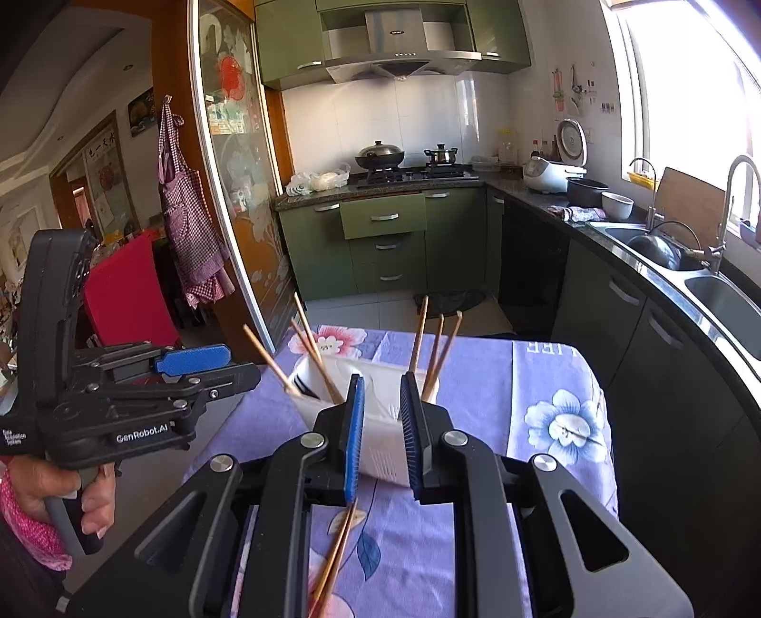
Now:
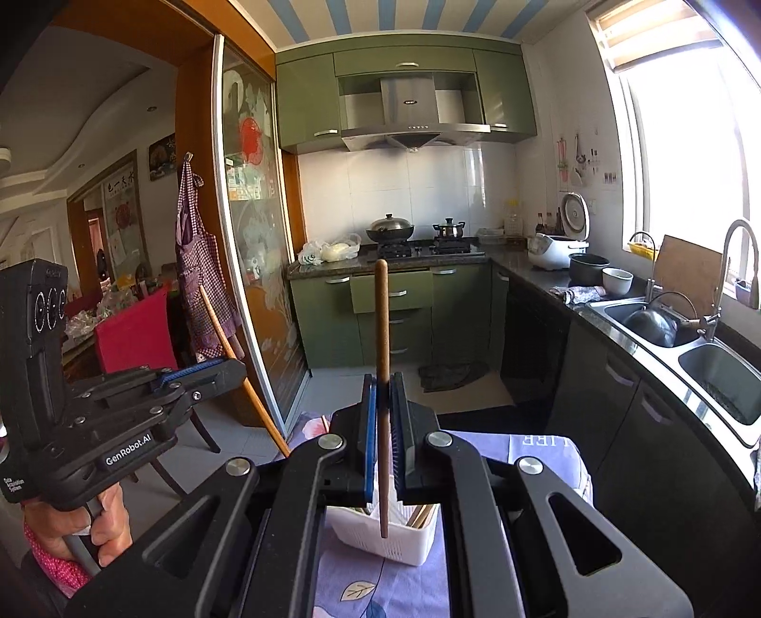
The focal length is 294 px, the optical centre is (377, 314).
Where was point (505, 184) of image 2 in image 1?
[498, 114]
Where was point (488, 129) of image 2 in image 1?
[479, 56]
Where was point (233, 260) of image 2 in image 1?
[218, 194]
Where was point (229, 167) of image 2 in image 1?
[209, 103]
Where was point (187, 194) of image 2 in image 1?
[167, 134]
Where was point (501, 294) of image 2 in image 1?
[496, 217]
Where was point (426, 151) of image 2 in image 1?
[415, 80]
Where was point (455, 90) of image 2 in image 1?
[444, 22]
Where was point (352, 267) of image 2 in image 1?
[342, 193]
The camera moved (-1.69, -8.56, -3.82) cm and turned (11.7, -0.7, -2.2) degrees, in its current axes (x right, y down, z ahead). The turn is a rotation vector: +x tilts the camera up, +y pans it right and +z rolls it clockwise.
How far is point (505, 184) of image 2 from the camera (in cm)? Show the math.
Match in image 1: (498, 114)
Lens distortion: too large to triangulate
Depth by eye ≈ 206.3 cm
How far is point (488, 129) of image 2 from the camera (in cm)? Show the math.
Match in image 1: (479, 56)
Lens distortion: too large to triangulate
Depth by eye ≈ 146.8 cm
